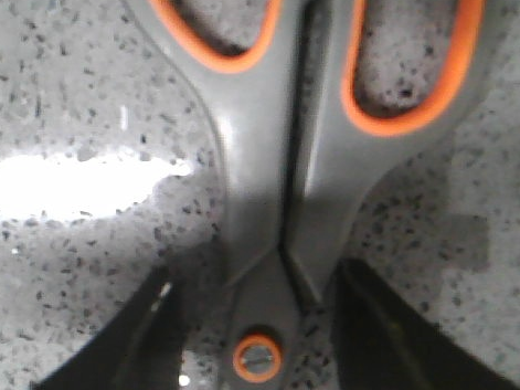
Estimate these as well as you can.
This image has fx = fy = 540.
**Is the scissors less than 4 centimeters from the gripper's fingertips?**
Yes

